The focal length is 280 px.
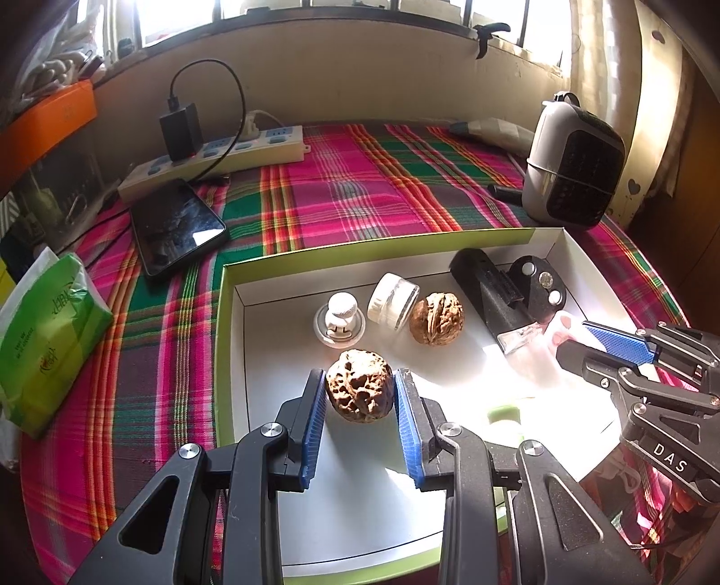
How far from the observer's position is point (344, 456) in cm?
11.2

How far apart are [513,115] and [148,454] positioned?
726 mm

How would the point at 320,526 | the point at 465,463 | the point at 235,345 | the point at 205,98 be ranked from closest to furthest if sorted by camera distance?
1. the point at 465,463
2. the point at 320,526
3. the point at 235,345
4. the point at 205,98

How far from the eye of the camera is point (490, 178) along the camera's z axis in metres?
0.291

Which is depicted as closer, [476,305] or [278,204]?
[476,305]

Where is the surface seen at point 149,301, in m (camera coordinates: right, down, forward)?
(-0.151, -0.003, 0.158)

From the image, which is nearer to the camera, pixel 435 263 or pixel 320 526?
pixel 320 526

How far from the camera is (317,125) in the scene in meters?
0.375

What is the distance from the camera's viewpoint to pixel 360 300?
0.162 m

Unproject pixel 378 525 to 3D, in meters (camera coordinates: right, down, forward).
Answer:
(0.008, 0.095, 0.092)

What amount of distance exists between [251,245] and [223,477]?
16.4 centimetres

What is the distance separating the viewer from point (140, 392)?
120 millimetres

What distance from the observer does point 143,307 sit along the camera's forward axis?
0.507ft

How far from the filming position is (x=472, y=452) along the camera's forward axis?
0.067 m

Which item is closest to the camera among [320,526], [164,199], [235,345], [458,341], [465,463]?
[465,463]

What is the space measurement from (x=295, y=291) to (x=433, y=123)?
452mm

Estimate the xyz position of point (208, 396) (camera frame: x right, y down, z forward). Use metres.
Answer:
(-0.080, 0.048, 0.124)

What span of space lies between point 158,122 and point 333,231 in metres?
0.399

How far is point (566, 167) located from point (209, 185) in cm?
36.6

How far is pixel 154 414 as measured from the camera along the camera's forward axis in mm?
114

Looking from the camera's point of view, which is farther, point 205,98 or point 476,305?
point 205,98

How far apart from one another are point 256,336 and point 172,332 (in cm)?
6.0

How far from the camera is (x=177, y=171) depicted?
247mm
